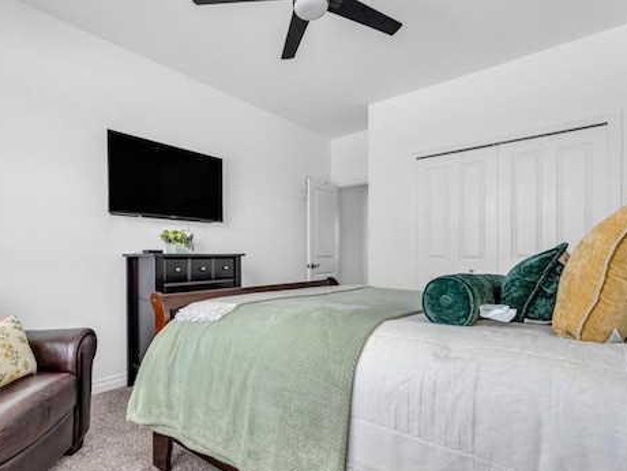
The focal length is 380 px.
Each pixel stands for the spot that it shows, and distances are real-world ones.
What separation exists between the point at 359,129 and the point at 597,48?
8.39 feet

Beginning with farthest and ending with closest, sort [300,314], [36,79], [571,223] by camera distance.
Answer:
[571,223] → [36,79] → [300,314]

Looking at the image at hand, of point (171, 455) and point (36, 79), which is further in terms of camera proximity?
point (36, 79)

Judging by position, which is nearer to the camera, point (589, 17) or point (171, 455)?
point (171, 455)

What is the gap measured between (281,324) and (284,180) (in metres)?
3.45

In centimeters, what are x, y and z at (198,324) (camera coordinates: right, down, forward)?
(-49, 38, 158)

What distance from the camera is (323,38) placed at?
307 centimetres

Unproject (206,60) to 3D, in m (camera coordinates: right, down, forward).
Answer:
(-0.93, -1.50, 3.35)

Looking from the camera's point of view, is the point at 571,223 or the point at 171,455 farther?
the point at 571,223

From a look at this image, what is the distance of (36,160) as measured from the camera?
8.35 ft

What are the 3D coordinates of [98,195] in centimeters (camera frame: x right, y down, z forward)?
(-165, -30, 287)

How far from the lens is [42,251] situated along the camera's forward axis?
2540 millimetres

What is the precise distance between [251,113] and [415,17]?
6.64 feet

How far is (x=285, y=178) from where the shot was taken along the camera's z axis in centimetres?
469

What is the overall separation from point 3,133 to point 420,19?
116 inches

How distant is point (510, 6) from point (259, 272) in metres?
3.17

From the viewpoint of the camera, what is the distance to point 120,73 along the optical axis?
3.07 m

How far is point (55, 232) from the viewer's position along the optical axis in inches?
103

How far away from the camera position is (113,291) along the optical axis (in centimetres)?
292

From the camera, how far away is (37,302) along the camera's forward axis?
8.15 ft

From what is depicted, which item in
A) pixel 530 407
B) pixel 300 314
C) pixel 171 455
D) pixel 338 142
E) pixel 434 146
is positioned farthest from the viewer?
pixel 338 142

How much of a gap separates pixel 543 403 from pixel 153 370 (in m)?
1.44

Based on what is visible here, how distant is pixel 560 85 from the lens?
3.28m
